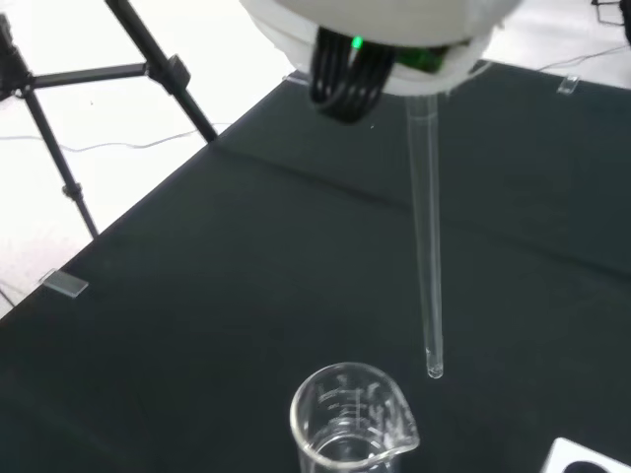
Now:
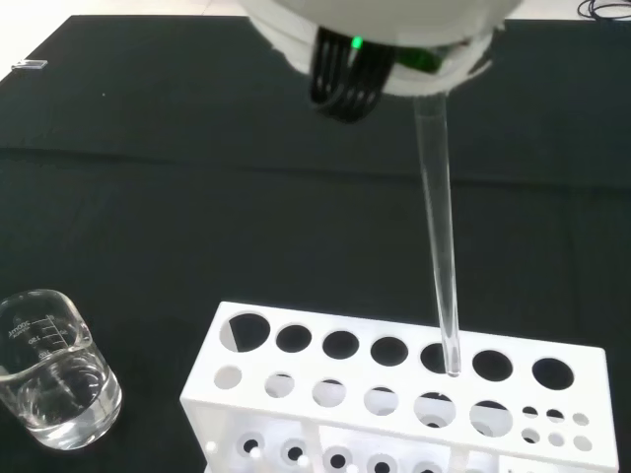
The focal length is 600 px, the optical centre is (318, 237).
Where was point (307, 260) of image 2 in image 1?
[605, 376]
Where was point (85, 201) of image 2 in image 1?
[357, 241]
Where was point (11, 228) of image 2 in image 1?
[285, 252]
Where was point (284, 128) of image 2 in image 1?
[570, 205]
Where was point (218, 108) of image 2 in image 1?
[494, 166]
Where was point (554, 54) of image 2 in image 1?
out of view
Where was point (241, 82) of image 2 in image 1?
[518, 140]
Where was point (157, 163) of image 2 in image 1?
[429, 215]
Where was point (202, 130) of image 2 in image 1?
[477, 188]
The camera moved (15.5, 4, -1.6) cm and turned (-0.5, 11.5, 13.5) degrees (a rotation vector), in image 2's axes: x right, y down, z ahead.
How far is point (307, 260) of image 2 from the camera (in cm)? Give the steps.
Match in image 1: (605, 376)
Lens distortion: small
Without the rotation = (605, 376) rotated by (0.5, -11.5, -13.5) degrees = (490, 308)
Parallax in x = 490 − 307 = 183 px
Pixels from centre = 490 − 318 = 172 px
Depth = (focal length × move right − pixels from centre × move ahead) / parallax = (600 × 15.5 − 172 × (-1.6)) / 183 = (9300 − (-275.2)) / 183 = 9575.2 / 183 = 52.3 cm
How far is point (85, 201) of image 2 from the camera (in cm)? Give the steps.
Match in image 1: (357, 241)
Lens distortion: small
Without the rotation = (357, 241) rotated by (0.5, -11.5, -13.5) degrees = (236, 241)
Parallax in x = 236 − 85 = 151 px
Pixels from centre = 236 − 318 = -82 px
Depth = (focal length × move right − pixels from centre × move ahead) / parallax = (600 × 15.5 − (-82) × (-1.6)) / 151 = (9300 − 131.2) / 151 = 9168.8 / 151 = 60.7 cm
